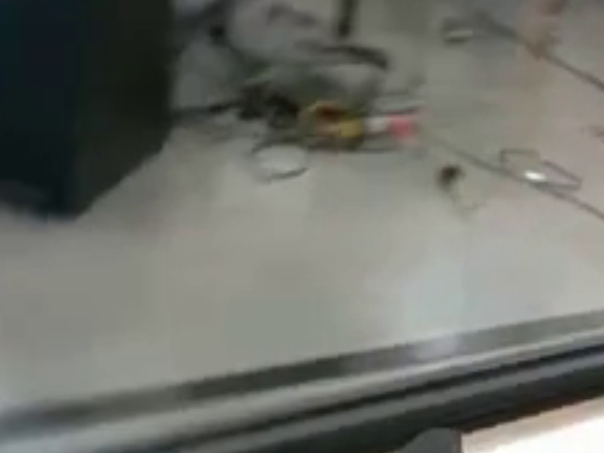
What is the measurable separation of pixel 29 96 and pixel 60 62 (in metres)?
0.120

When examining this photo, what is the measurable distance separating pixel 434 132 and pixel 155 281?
56.80 inches

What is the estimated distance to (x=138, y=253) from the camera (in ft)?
7.498

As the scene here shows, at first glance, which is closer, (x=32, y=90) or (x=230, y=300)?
(x=230, y=300)

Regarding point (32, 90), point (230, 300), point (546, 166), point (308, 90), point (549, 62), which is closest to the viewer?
point (230, 300)

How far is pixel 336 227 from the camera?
2.527 m

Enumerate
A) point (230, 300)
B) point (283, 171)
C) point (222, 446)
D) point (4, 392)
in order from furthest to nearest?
point (283, 171) → point (230, 300) → point (4, 392) → point (222, 446)

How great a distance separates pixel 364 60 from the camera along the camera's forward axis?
3.769 meters

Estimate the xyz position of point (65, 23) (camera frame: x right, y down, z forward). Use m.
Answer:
(-0.491, -0.433, 2.168)

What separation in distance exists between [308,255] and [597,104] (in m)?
1.988

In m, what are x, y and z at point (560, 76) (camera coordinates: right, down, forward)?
(1.181, -0.691, 4.073)

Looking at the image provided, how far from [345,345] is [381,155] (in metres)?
1.150

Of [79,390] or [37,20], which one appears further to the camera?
[37,20]

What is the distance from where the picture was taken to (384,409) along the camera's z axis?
0.347 m

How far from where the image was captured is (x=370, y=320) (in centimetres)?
209.9

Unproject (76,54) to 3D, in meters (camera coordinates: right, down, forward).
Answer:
(-0.484, -0.380, 2.235)

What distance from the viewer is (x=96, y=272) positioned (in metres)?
2.185

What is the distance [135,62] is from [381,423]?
91.60 inches

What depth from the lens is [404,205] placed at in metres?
2.710

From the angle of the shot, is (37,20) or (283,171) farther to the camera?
(283,171)

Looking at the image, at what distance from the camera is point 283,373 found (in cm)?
188.5

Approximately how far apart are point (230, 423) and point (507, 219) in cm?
245.1

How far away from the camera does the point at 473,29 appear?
4.586 m
